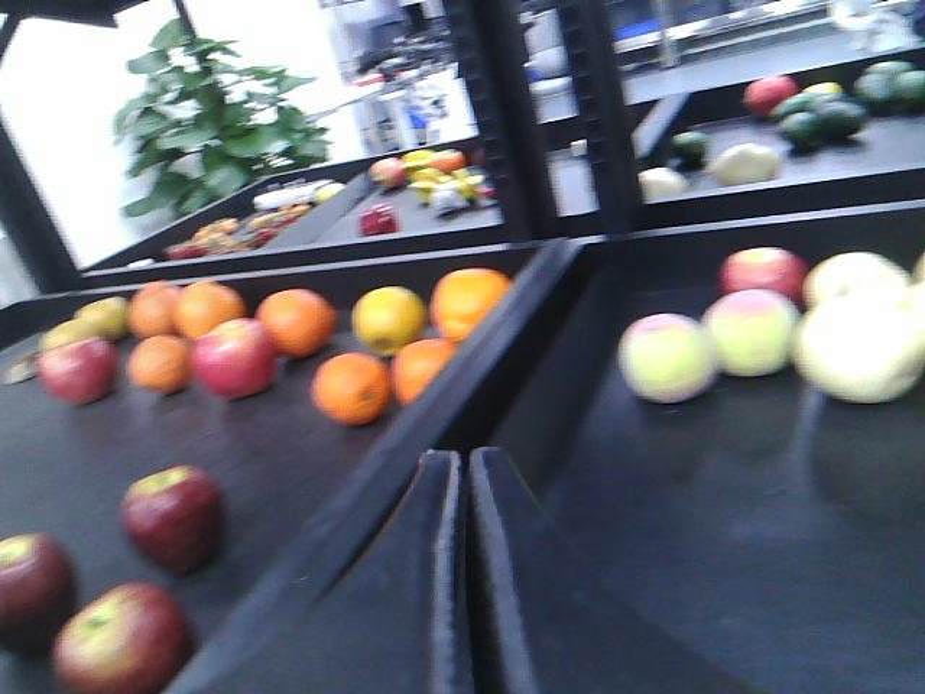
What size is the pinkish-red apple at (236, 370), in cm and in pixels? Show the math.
Actual span ~ 9.2 cm
Edge pixels: (225, 323), (243, 396)
Span in the image = sqrt((243 - 225)**2 + (396 - 323)**2) = 75 px
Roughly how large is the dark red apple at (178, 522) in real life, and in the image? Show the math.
Actual span ~ 8.2 cm
Edge pixels: (158, 473), (196, 567)
Span in the image = sqrt((196 - 158)**2 + (567 - 473)**2) = 101 px
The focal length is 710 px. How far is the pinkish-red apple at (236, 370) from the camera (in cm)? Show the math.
Distance from the camera = focal length * actual span / span in the image = 710 * 9.2 / 75 = 87.1 cm
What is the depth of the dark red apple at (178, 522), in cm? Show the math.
Distance from the camera = focal length * actual span / span in the image = 710 * 8.2 / 101 = 57.6 cm
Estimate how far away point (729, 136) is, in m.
1.368
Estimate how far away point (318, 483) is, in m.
0.665
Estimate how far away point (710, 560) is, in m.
0.458
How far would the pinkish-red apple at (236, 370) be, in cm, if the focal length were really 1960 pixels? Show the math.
Distance from the camera = focal length * actual span / span in the image = 1960 * 9.2 / 75 = 240.4 cm
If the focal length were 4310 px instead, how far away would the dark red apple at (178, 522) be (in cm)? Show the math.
Distance from the camera = focal length * actual span / span in the image = 4310 * 8.2 / 101 = 349.9 cm
